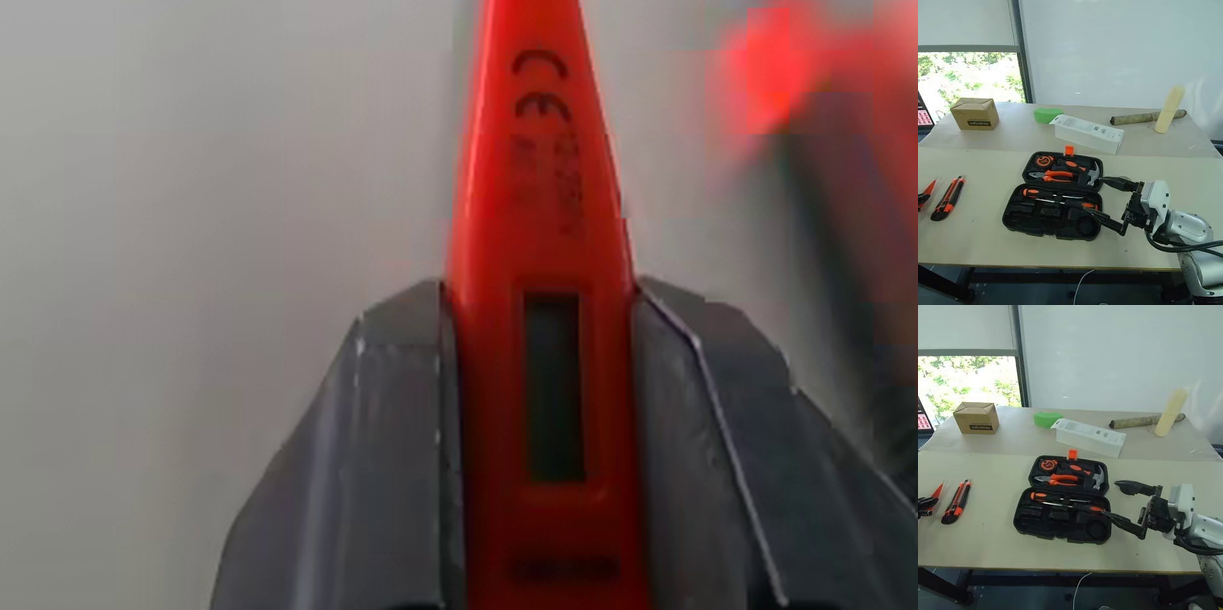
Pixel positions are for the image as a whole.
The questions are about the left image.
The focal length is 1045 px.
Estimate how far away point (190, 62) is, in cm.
11.1
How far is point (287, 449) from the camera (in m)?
0.075
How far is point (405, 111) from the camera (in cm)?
10.7
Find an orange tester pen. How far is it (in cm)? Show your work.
Position in the image: (537, 231)
Opposite edges: (453, 306), (630, 303)
Span in the image = √((630 - 453)² + (306 - 303)²) = 177 px
Real span ≈ 1.5 cm
Distance from the camera = focal length · real span / span in the image = 1045 · 1.5 / 177 = 8.9 cm
